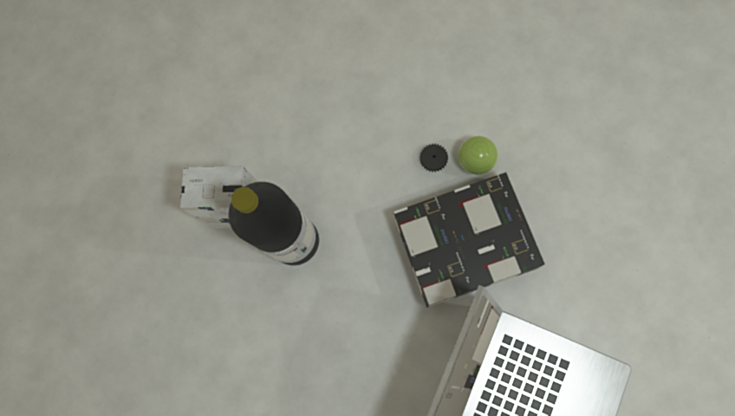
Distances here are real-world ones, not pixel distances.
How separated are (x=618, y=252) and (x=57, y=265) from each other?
983mm

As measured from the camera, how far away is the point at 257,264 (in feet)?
3.32

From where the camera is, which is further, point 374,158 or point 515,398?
point 374,158

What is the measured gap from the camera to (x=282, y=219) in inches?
30.39

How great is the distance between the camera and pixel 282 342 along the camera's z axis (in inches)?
38.52

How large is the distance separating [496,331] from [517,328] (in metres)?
0.03

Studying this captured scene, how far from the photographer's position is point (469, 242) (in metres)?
0.93

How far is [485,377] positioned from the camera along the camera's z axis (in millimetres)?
928

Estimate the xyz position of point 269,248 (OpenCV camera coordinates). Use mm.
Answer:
(-138, 57, 819)

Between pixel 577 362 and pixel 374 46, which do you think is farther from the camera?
pixel 374 46

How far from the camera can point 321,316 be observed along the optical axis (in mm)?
983

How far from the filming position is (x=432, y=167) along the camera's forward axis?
3.319 feet

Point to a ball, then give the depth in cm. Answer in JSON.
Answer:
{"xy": [478, 155], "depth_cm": 95.6}

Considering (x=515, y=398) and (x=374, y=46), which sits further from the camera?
(x=374, y=46)

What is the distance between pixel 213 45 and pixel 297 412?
2.286 feet

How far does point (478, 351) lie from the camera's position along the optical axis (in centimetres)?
87.1

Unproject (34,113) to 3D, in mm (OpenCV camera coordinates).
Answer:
(-644, -183, 1115)

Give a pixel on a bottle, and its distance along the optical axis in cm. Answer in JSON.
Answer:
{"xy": [273, 223], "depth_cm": 76.2}

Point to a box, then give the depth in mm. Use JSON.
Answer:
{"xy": [211, 191], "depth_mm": 876}

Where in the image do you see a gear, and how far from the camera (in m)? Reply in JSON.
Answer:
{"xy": [434, 153], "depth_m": 1.017}

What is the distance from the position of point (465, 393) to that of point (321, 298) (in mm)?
283
